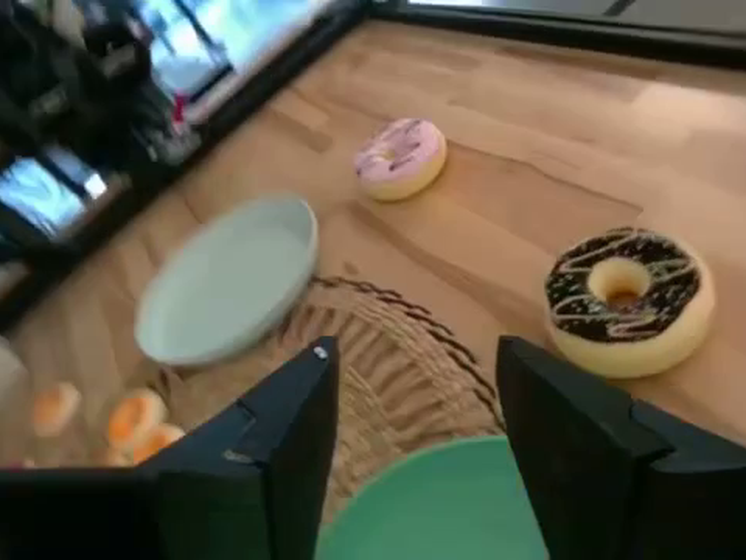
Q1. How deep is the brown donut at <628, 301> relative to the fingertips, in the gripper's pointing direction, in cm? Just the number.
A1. 13.9

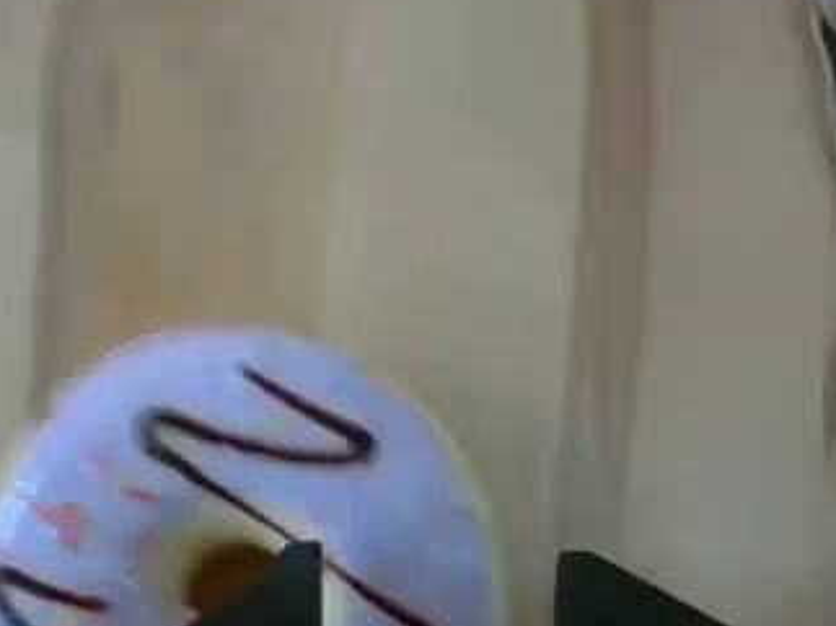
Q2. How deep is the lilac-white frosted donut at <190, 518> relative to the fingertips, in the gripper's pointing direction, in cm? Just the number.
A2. 1.4

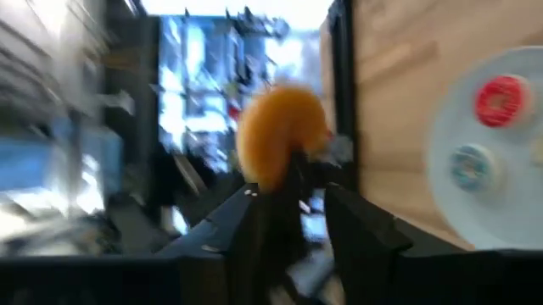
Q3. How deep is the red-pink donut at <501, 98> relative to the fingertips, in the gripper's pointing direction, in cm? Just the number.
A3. 15.4

